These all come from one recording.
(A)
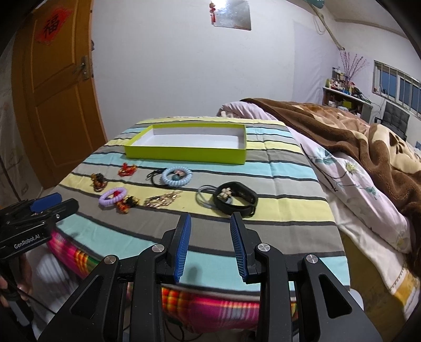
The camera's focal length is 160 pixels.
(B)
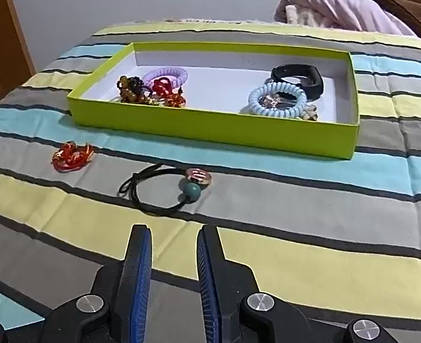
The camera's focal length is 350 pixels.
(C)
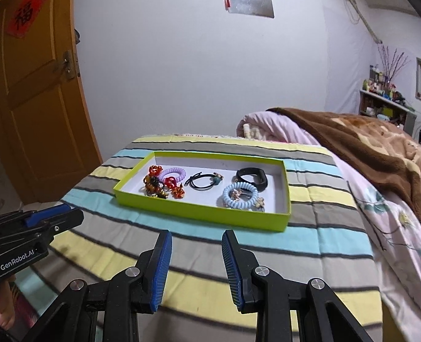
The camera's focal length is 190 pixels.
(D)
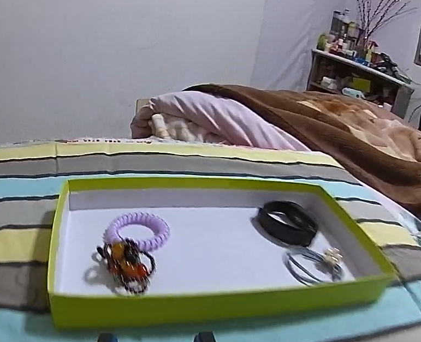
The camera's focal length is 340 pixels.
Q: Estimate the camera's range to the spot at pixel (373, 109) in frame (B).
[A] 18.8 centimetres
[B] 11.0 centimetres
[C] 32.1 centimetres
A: [C]
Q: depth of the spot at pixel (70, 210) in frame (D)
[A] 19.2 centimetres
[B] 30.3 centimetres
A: [B]
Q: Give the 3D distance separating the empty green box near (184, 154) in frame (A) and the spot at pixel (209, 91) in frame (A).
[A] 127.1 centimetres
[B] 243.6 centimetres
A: [A]
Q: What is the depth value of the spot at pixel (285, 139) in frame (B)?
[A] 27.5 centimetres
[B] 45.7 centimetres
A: [A]
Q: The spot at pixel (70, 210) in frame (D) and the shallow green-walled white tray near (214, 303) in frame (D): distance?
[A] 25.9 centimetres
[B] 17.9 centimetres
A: [B]
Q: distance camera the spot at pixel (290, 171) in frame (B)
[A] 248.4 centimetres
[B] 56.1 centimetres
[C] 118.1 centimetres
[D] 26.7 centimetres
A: [D]
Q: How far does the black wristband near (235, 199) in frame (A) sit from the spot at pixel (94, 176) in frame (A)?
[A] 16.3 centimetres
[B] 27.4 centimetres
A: [B]
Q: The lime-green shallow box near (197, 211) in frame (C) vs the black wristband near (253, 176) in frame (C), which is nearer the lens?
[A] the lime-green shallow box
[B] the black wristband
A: [A]
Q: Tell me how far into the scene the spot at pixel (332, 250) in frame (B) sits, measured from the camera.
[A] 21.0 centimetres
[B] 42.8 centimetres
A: [A]
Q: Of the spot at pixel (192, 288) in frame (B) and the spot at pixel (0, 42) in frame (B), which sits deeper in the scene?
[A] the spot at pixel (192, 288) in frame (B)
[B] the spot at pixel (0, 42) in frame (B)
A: [B]
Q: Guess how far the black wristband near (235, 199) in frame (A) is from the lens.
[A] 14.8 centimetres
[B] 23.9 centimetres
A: [B]
